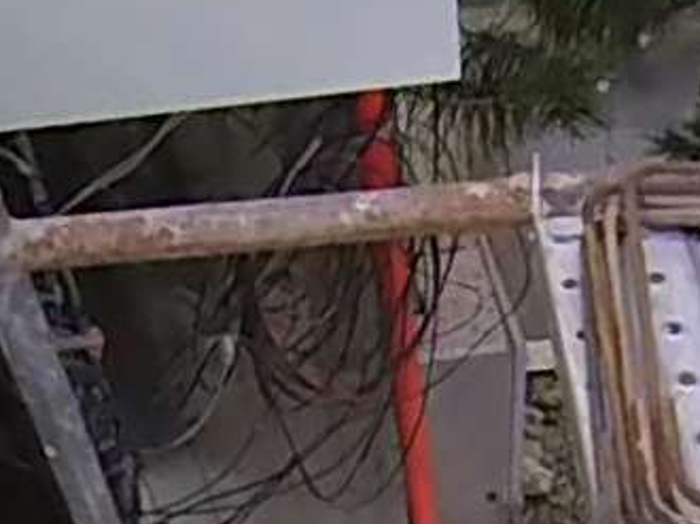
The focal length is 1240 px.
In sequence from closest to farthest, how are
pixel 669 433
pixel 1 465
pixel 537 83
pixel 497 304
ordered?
1. pixel 669 433
2. pixel 1 465
3. pixel 537 83
4. pixel 497 304

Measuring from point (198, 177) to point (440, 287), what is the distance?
64.7 cm

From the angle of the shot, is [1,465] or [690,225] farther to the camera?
[1,465]

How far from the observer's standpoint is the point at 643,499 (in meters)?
0.740

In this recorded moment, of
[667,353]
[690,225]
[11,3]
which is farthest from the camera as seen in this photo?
[11,3]

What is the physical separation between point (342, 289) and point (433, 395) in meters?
0.503

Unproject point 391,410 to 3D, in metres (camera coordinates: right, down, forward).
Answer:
(0.089, 0.318, 2.646)

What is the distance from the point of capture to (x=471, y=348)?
8.758 feet

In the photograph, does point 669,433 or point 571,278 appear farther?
point 571,278

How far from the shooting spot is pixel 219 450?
100.81 inches

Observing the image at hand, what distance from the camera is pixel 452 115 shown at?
7.983 ft

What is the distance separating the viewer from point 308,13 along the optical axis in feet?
3.421

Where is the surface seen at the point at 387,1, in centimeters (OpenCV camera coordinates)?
(3.2, -21.4, 103.6)

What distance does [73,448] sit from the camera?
122.2 centimetres

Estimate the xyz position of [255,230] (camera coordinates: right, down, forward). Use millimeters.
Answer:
(-76, -25, 1035)

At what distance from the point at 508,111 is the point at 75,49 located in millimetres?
1352

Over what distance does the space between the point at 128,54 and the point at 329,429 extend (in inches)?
57.81

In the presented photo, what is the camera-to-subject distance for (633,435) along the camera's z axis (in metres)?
0.790

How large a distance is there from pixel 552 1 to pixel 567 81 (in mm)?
190

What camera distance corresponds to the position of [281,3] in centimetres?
103.5

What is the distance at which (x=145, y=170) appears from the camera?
6.732 ft

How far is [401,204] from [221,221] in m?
0.148
